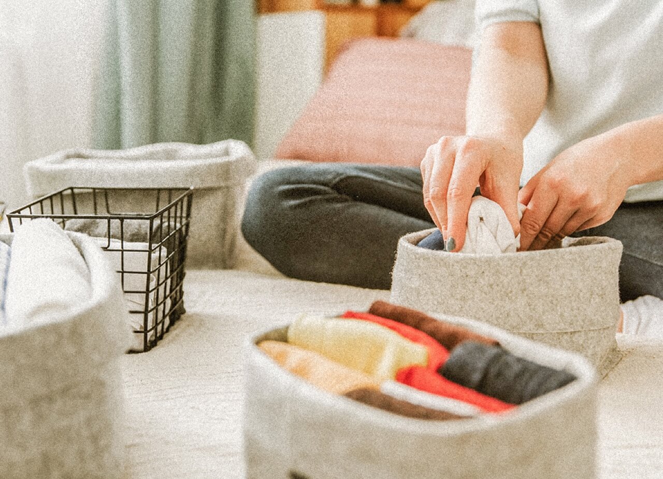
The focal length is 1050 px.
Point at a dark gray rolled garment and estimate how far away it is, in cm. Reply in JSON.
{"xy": [501, 372], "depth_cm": 78.1}
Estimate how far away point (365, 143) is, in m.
2.125
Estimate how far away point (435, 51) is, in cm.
238.3
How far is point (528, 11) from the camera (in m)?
1.465
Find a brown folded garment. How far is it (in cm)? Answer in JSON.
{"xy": [428, 324], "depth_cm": 86.6}
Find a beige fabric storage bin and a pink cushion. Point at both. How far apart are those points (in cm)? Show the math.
Beige fabric storage bin: at (522, 291), depth ~ 103.3 cm
Pink cushion: at (383, 103), depth ~ 223.7 cm
Gap across the image ~ 34.8 cm
Depth gap = 223.7 - 103.3 = 120.4 cm
Straight-line distance = sqrt(gap across the image**2 + depth gap**2) = sqrt(34.8**2 + 120.4**2) = 125.3 cm
